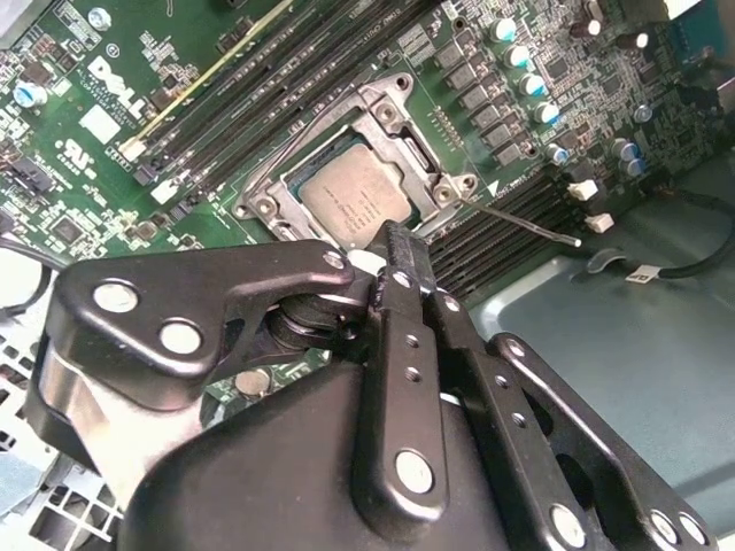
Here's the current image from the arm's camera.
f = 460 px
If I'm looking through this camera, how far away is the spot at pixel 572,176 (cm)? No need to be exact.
~20cm
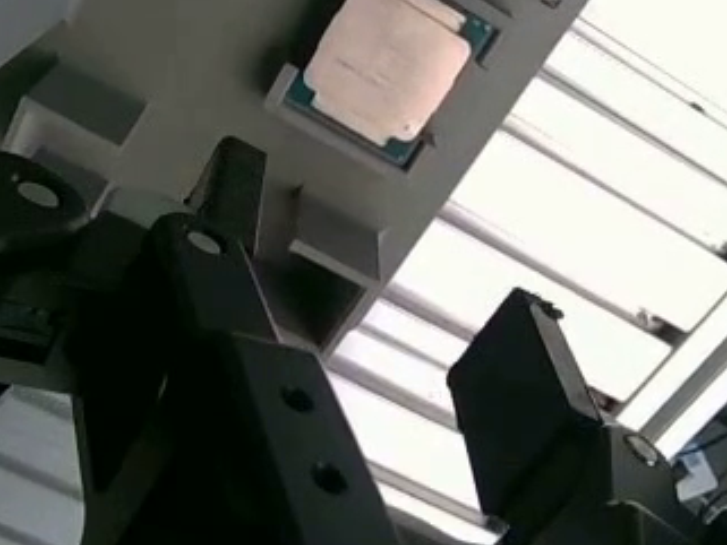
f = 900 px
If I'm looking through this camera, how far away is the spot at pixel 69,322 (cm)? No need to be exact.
~10cm
